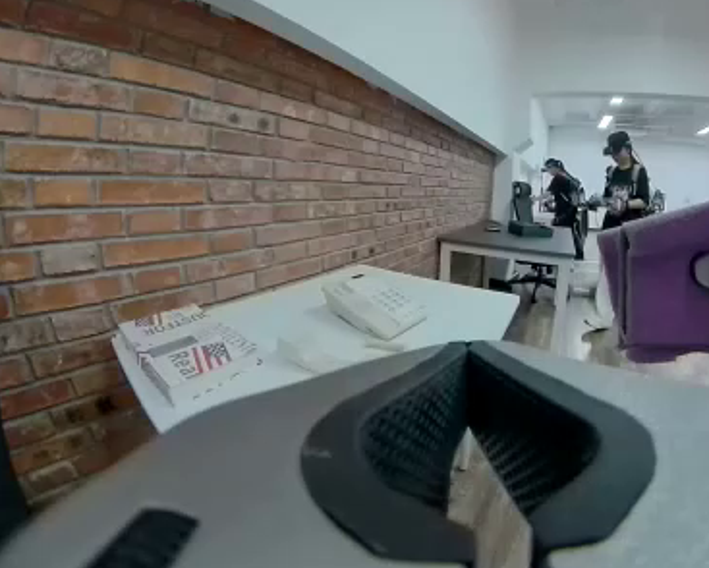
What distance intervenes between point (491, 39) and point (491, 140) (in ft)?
2.558

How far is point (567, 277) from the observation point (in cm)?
132.1

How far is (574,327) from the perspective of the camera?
204.7 centimetres

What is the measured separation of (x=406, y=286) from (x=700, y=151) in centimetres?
494.7

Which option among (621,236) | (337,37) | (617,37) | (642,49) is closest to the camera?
(621,236)

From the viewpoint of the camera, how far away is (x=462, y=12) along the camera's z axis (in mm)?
1051

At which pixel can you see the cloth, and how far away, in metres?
[682,279], 0.115 metres

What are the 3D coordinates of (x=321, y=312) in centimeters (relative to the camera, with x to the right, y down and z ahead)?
(-8.0, 6.8, 76.3)

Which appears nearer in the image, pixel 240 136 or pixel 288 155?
pixel 240 136

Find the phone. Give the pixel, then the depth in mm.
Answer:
(373, 304), 684 mm

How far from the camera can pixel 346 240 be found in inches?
43.09

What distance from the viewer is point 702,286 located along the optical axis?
0.105 m

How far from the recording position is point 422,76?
0.961 metres

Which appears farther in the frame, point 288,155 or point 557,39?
point 557,39

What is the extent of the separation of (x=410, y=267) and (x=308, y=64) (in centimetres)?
105.0

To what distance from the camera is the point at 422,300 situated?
0.810m

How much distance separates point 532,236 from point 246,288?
1732 millimetres

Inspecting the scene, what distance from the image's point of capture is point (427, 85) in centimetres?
101.0

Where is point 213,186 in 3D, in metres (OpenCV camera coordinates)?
(-0.344, -0.210, 0.685)
